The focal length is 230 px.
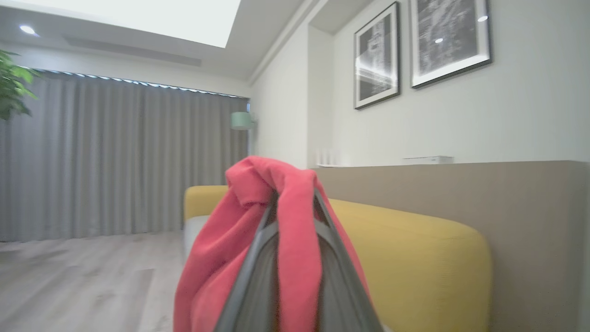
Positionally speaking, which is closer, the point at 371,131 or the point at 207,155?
the point at 371,131

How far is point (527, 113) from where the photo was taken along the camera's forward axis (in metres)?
0.88

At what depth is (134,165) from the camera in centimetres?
298.9

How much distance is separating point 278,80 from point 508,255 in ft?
8.07

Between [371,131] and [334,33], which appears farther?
[334,33]

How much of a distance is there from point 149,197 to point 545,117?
375.6cm

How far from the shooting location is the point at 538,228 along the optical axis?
664mm

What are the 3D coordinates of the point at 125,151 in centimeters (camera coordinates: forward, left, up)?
(294.0, 225.8, 32.3)

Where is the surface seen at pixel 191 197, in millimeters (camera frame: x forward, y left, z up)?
(2545, 1172, -242)

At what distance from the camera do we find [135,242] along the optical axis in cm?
257.9

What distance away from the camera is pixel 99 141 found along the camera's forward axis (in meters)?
2.81

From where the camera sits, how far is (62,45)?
8.401ft

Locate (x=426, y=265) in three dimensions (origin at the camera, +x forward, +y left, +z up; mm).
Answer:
(679, -402, -273)

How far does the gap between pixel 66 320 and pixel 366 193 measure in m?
1.84

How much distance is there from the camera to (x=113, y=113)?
113.50 inches

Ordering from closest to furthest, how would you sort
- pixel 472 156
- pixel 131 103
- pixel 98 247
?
pixel 472 156 < pixel 98 247 < pixel 131 103

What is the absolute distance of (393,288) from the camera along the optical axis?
2.509 ft

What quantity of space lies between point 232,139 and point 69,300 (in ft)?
8.73

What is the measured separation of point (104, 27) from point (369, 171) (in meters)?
3.09

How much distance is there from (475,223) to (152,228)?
11.490ft

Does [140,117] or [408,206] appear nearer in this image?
[408,206]

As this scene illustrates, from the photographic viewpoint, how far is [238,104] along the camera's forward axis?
3.65 meters

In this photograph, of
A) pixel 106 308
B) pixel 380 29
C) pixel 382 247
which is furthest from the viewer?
pixel 380 29
